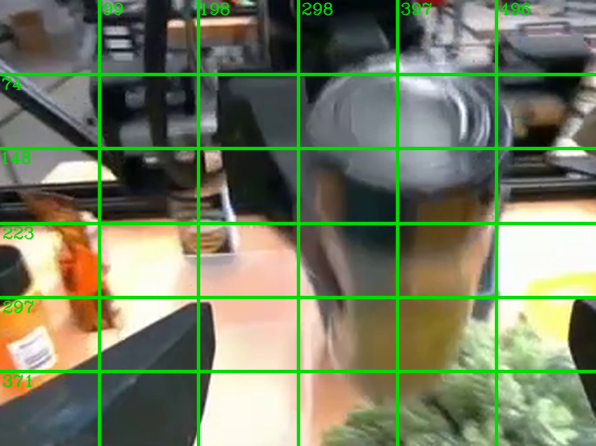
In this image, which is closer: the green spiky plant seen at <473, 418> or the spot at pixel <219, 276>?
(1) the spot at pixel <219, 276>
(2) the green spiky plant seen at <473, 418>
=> 2
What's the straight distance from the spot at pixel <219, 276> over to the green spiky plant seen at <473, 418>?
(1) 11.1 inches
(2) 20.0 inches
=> 1
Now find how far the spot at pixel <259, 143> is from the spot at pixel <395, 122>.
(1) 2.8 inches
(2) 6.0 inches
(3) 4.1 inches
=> 1
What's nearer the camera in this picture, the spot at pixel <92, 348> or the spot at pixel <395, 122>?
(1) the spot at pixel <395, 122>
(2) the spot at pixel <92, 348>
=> 1
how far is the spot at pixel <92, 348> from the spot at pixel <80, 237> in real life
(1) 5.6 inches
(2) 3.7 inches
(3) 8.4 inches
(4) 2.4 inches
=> 2
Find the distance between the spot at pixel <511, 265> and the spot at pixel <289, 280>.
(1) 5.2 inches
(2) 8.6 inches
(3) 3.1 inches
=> 2
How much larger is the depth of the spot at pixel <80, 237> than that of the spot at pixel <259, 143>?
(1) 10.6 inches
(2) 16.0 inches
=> 1
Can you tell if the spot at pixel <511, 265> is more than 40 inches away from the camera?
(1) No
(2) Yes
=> 1
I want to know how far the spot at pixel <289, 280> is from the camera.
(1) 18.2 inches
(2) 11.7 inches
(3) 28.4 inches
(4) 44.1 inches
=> 1
